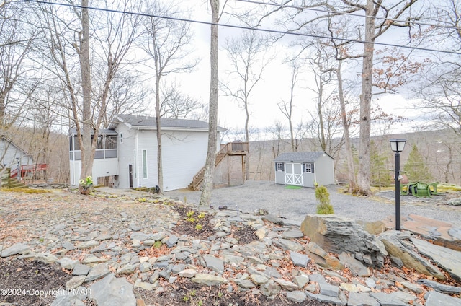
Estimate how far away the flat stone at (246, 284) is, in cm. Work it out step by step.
Edge pixels: (235, 283), (254, 284)
Actual size: about 19.6 cm
Apparent size = sqrt((254 - 235)^2 + (284 - 283)^2) = 19 px
Focal length: about 220 px
Distance from the camera = focal length * actual size / apparent size = 220 * 19.6 / 19 = 226.9 cm
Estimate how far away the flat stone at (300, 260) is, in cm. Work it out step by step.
Edge pixels: (289, 255), (309, 260)
Actual size: about 27.6 cm
Apparent size = sqrt((309 - 289)^2 + (260 - 255)^2) = 21 px
Distance from the camera = focal length * actual size / apparent size = 220 * 27.6 / 21 = 289.1 cm
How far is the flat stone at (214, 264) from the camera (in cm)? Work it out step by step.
Edge pixels: (203, 258), (224, 268)
Actual size: about 27.7 cm
Apparent size = sqrt((224 - 203)^2 + (268 - 258)^2) = 23 px
Distance from the camera = focal length * actual size / apparent size = 220 * 27.7 / 23 = 265.0 cm
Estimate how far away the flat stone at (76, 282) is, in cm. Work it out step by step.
Edge pixels: (65, 286), (85, 276)
Actual size: about 22.3 cm
Apparent size = sqrt((85 - 65)^2 + (286 - 276)^2) = 22 px
Distance from the camera = focal length * actual size / apparent size = 220 * 22.3 / 22 = 223.0 cm
